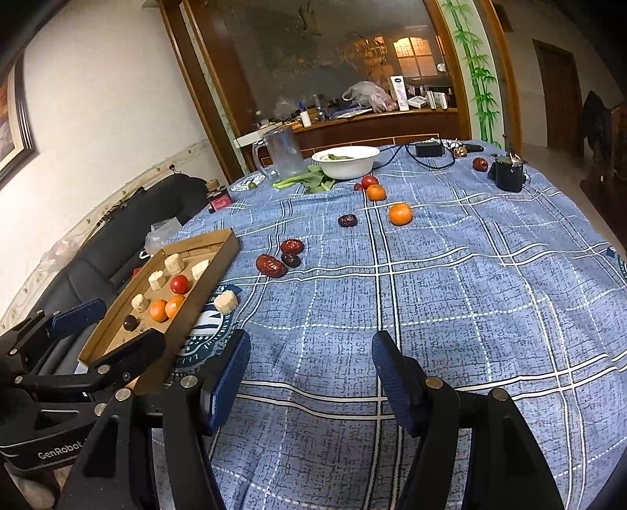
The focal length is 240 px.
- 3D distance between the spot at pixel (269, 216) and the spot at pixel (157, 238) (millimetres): 635
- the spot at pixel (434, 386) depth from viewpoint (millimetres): 69
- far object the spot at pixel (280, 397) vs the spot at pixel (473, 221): spot at pixel (473, 221)
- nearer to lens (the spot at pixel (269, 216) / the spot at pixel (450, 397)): spot at pixel (450, 397)
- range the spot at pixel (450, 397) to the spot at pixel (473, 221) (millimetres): 290
